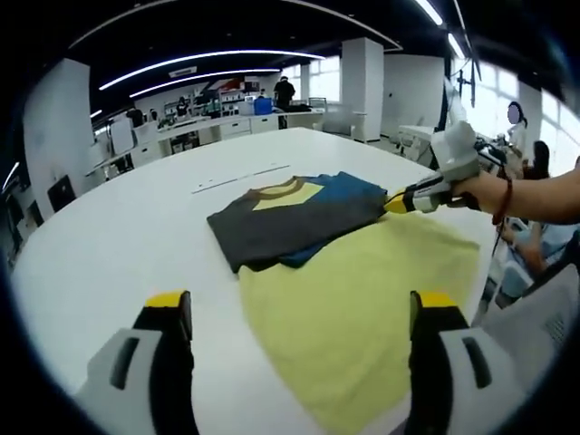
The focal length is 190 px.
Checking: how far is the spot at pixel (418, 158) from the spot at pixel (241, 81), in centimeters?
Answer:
629.6cm.
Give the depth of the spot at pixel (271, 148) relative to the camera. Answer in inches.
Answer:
29.4in.
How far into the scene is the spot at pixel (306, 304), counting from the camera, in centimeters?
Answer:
19.9cm.
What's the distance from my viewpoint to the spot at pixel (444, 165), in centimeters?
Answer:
20.1cm.
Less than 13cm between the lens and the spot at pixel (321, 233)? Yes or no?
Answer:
No.
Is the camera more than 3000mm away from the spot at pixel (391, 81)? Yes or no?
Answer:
Yes.
